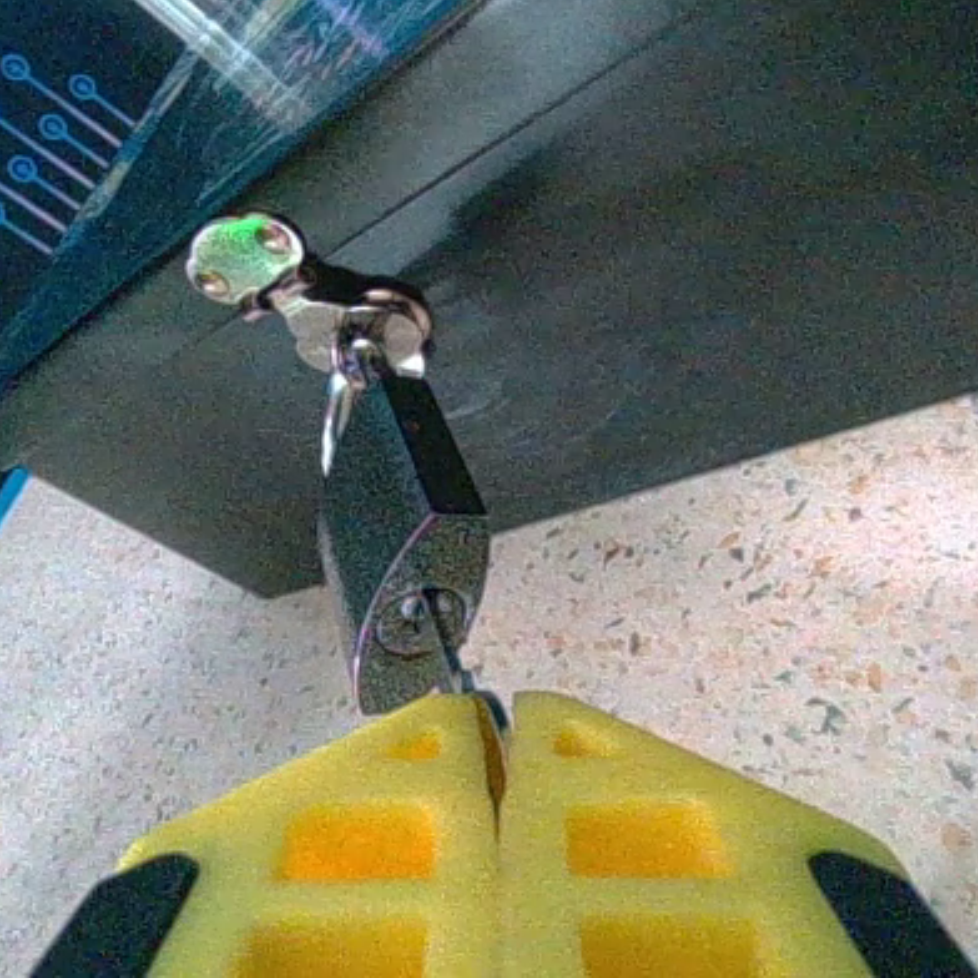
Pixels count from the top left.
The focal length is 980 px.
In the gripper's frame, the key at pixel column 495, row 722 sits relative to its pointing line, up or down, at nine millimetres up.
The gap from the gripper tips to the box at pixel column 807, row 155 is around seventy-one millimetres.
From where the picture was taken, the key at pixel column 495, row 722 is about eighty-four millimetres away.
